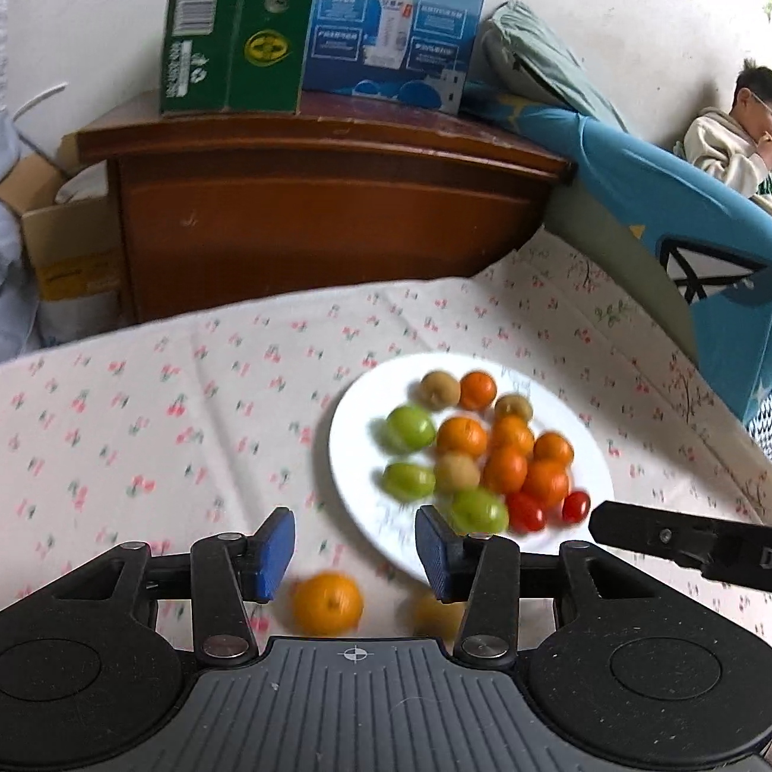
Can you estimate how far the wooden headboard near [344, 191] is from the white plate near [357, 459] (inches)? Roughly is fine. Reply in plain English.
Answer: A straight line from the white plate near [357, 459] to the wooden headboard near [344, 191] would be 10 inches long.
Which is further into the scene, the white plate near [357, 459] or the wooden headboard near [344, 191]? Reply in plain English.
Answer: When the white plate near [357, 459] and the wooden headboard near [344, 191] are compared by camera distance, the farther is the wooden headboard.
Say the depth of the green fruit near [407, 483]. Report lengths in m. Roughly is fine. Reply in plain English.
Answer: The depth of the green fruit near [407, 483] is 0.25 meters.
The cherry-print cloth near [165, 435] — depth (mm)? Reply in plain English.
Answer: The estimated depth of the cherry-print cloth near [165, 435] from the camera is 271 millimeters.
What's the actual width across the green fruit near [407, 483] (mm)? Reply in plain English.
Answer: A gripper closing on the green fruit near [407, 483] needs an opening of about 32 millimeters.
